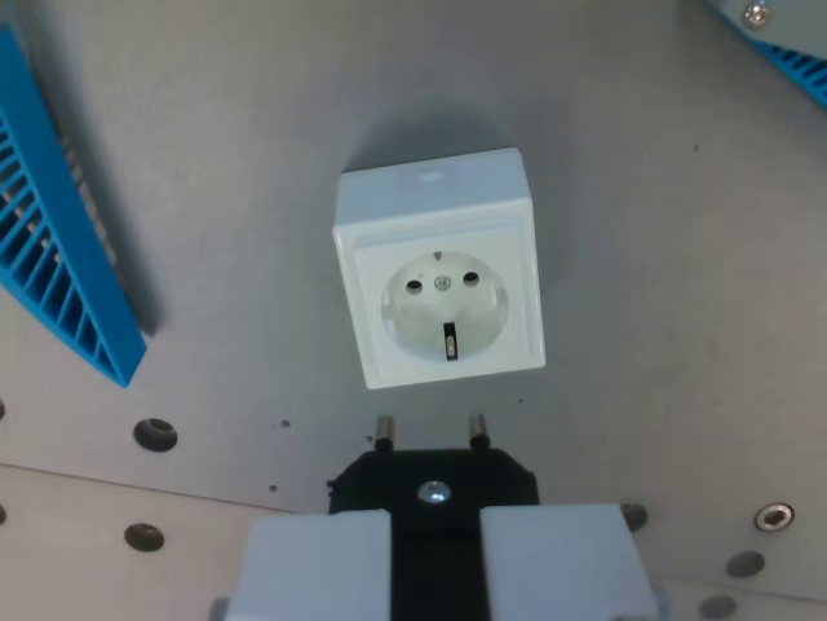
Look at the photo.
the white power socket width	2.3 inches
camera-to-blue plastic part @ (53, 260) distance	10.8 inches
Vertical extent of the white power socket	2.0 inches
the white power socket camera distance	10.0 inches
